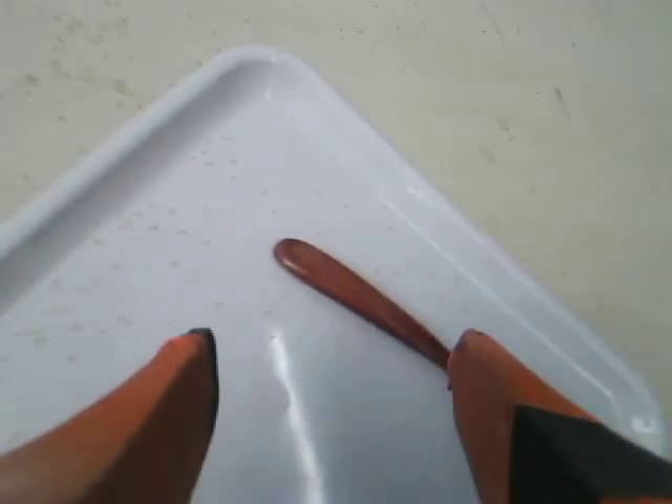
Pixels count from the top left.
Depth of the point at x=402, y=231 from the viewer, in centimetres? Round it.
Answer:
21
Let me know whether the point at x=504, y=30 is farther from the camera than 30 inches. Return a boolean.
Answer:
False
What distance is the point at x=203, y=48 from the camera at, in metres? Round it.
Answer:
0.21
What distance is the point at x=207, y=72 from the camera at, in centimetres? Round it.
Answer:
19
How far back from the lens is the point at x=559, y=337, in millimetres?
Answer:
223
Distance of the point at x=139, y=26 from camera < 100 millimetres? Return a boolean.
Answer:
False
